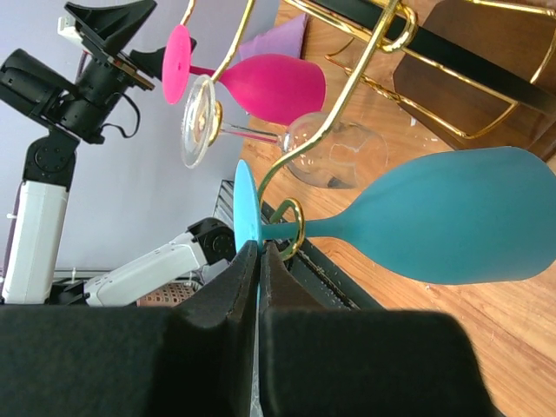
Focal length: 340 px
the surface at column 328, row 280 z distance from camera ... 21.2 in
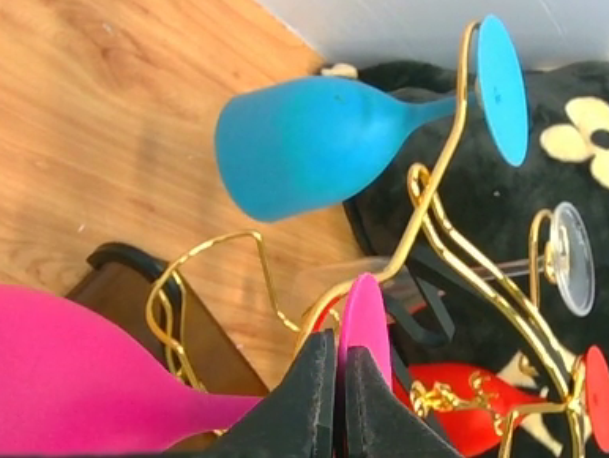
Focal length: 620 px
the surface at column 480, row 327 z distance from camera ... 23.1 in
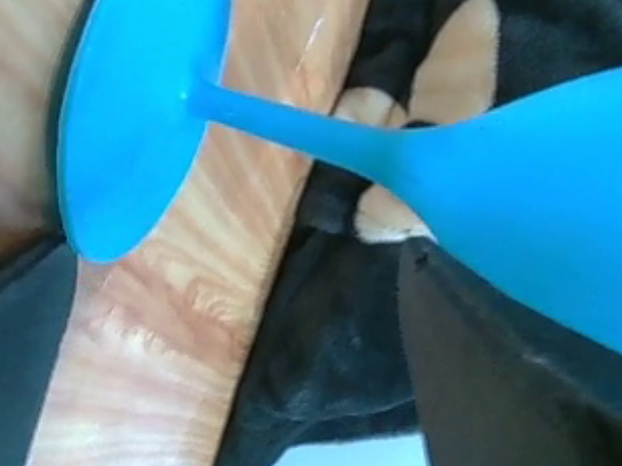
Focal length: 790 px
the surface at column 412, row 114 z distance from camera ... 13.6 in
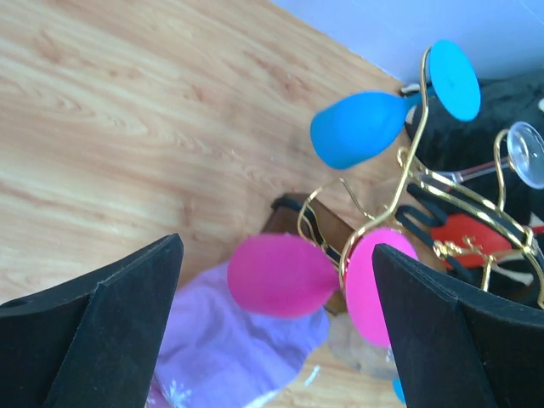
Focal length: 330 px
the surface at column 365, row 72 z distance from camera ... 26.2 in
